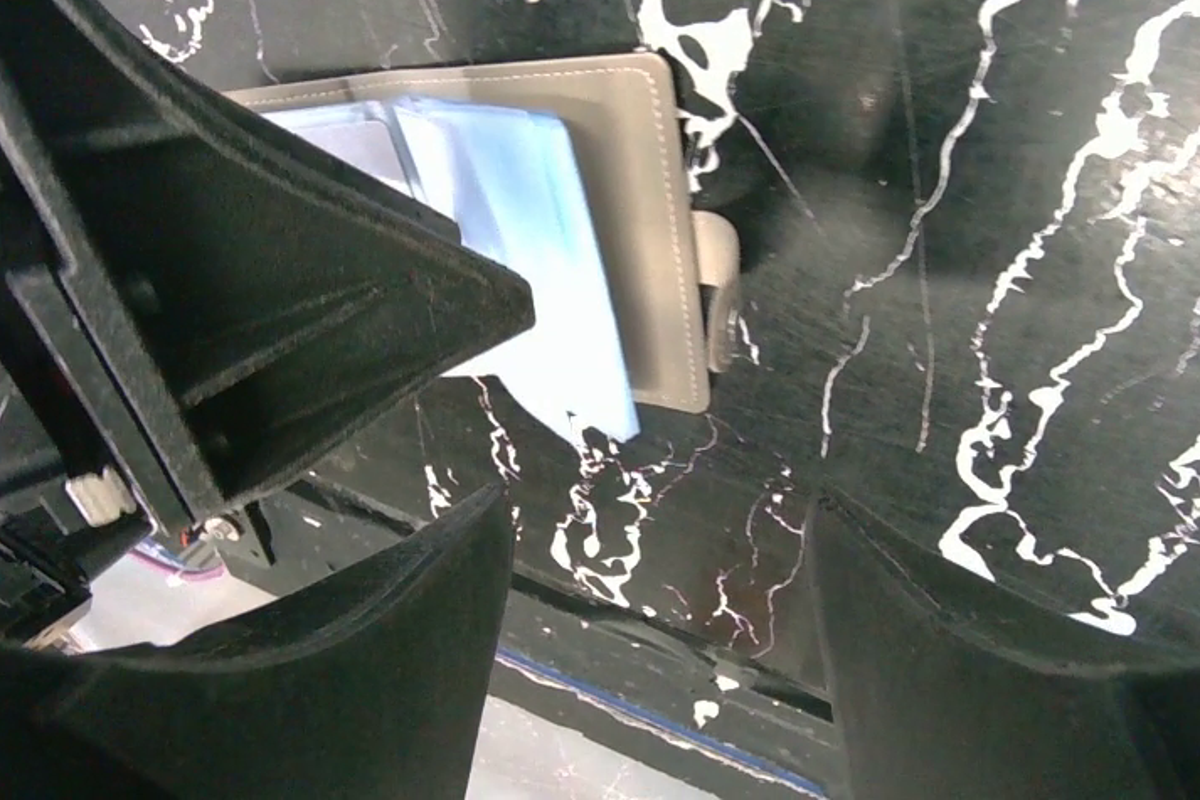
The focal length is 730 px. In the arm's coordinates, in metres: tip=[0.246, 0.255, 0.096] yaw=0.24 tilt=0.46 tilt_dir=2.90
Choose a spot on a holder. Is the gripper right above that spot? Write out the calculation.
Holder: pixel (658, 245)
Going straight down, the gripper lands at: (770, 308)
Error right in the picture ≈ -0.031 m
Error up in the picture ≈ 0.017 m
Picture right, in the arm's axes = (cos(yaw), sin(yaw)) = (cos(0.24), sin(0.24)) = (0.971, 0.238)
Picture up, in the arm's axes = (-sin(yaw), cos(yaw)) = (-0.238, 0.971)
Move = error right × picture right + error up × picture up = -0.031 × (0.971, 0.238) + 0.017 × (-0.238, 0.971) = (-0.034, 0.009) m
New position = tip + move = (0.246, 0.255) + (-0.034, 0.009) = (0.212, 0.264) m
Distance to move = √((-0.034)² + 0.009²) = 0.035 m
Lined up (within 0.02 m)? 0.035 ≥ 0.02, so no
